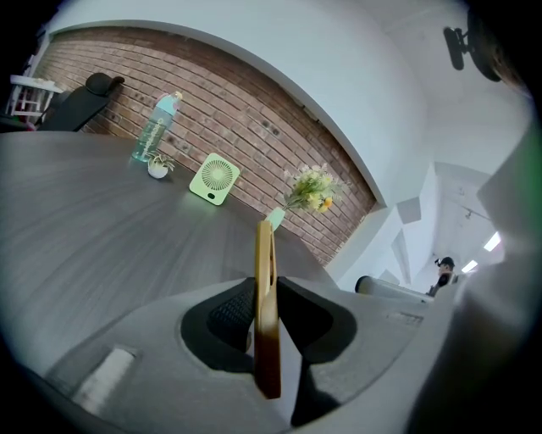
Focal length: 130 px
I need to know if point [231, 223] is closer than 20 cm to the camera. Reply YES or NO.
NO.
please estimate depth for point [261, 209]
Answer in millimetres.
790 mm.
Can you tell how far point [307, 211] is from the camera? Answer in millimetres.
869 mm.
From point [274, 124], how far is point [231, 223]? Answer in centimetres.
59.5 cm.
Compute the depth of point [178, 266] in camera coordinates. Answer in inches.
6.3 in.
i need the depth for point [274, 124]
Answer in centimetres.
62.2 cm.
